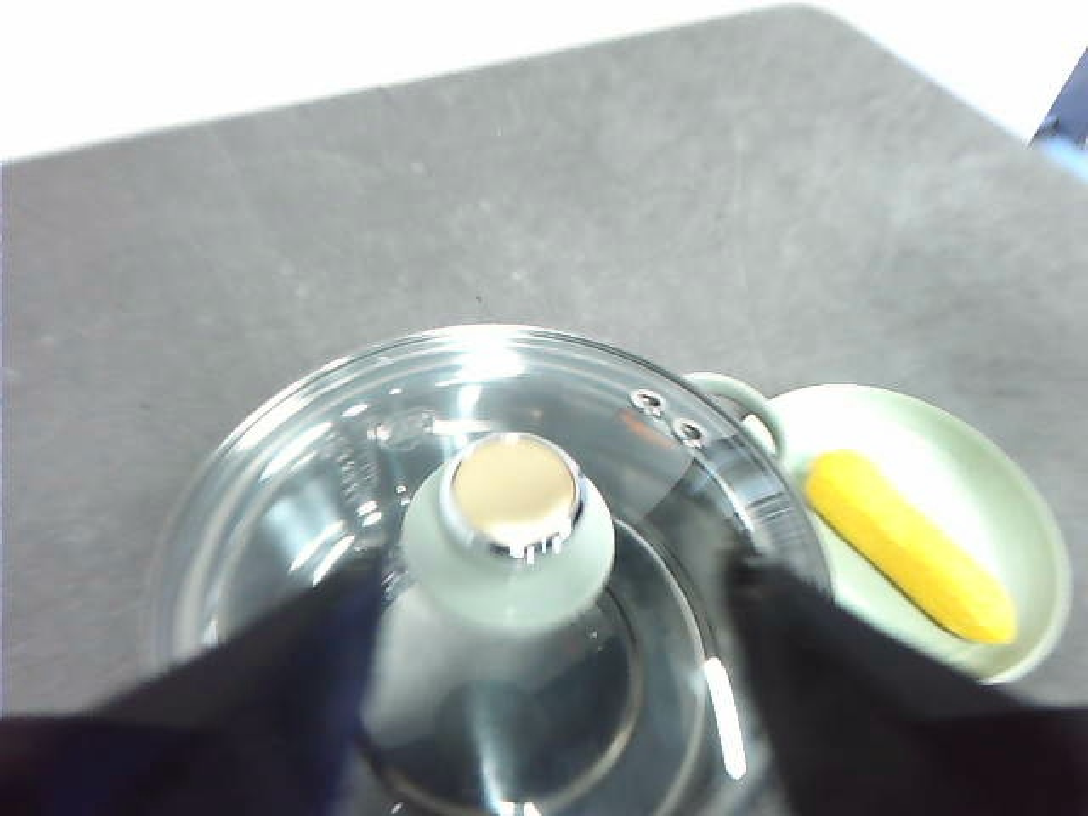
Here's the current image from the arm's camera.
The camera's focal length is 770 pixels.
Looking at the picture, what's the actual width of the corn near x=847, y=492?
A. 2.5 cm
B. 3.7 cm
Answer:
B.
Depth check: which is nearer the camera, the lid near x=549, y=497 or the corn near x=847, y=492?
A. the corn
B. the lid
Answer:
B.
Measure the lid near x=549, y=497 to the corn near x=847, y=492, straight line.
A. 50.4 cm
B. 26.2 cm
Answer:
B.
